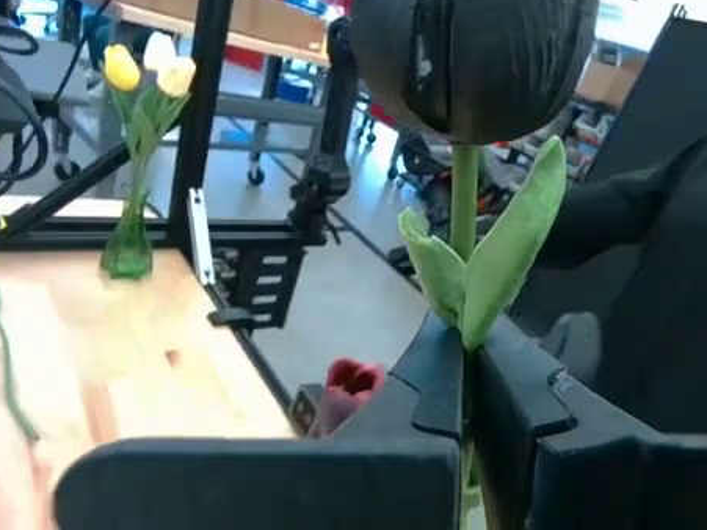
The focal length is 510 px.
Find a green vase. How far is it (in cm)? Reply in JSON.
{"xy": [129, 256], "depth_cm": 71.4}
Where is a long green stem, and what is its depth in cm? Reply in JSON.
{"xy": [466, 154], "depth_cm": 10.1}
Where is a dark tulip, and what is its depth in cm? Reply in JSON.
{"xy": [474, 33], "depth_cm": 8.2}
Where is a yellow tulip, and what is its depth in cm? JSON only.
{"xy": [121, 69], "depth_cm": 56.5}
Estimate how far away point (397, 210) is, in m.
4.26
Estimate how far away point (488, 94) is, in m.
0.09
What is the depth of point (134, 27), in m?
2.18
